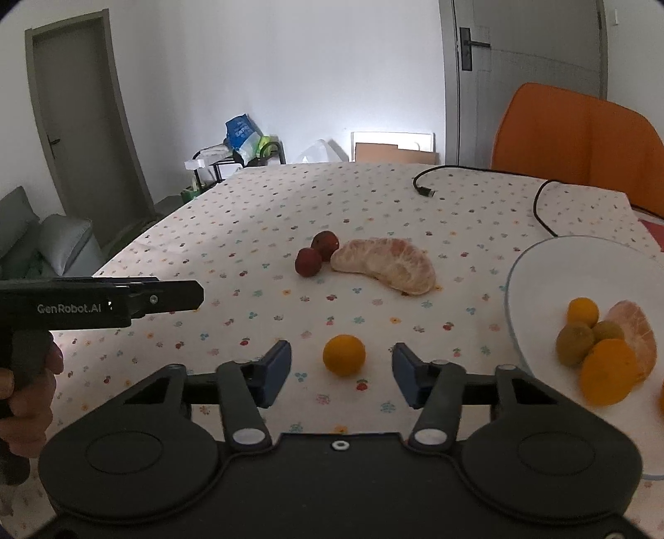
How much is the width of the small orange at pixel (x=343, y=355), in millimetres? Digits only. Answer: 26
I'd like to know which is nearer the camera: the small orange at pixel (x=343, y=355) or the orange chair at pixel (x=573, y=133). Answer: small orange
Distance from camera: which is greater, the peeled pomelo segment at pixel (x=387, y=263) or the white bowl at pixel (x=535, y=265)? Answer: peeled pomelo segment
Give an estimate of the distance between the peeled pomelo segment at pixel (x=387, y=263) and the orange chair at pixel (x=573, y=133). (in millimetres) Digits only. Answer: 578
